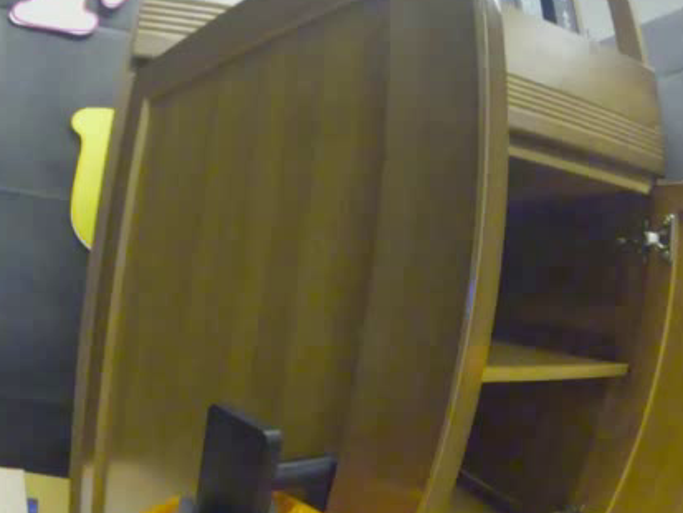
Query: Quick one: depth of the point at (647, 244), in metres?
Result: 0.543 metres
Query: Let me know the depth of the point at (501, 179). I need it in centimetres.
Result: 13.8 centimetres
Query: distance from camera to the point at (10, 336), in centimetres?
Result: 73.8 centimetres
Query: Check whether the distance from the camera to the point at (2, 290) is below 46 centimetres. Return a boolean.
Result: False
